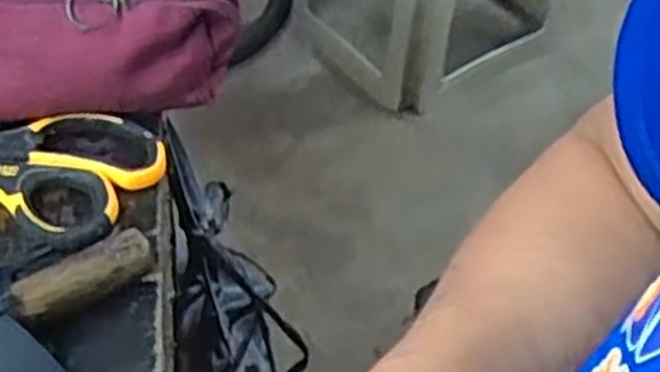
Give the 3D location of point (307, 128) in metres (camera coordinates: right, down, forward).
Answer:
(-0.038, -0.091, 1.469)

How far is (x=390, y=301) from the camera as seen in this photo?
1.313 m

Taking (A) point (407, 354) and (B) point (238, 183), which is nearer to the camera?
(A) point (407, 354)

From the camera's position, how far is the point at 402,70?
1.461 m

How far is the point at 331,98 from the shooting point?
5.026ft

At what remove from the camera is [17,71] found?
441mm

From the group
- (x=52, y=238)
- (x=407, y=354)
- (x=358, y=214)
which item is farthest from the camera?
(x=358, y=214)

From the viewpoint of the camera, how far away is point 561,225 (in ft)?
1.131

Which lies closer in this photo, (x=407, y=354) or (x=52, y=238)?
(x=407, y=354)

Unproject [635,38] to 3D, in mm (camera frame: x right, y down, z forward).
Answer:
(105, -51, 348)

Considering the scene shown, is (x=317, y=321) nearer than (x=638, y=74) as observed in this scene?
No

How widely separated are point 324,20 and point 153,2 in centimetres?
122.4

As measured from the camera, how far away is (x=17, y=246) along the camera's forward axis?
16.23 inches

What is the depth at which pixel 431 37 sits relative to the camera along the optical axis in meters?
1.452

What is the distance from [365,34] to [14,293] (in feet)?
4.042

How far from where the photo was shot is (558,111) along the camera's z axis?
61.65 inches

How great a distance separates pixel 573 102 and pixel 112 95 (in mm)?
1233

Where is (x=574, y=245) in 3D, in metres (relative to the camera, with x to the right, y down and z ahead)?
(0.084, 0.021, 0.337)

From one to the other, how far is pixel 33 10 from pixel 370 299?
928 mm

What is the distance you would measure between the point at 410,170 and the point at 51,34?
1074mm

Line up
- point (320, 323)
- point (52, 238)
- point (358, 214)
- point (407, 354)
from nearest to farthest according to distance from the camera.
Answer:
1. point (407, 354)
2. point (52, 238)
3. point (320, 323)
4. point (358, 214)

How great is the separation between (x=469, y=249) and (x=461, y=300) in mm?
38

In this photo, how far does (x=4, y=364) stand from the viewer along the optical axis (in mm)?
344
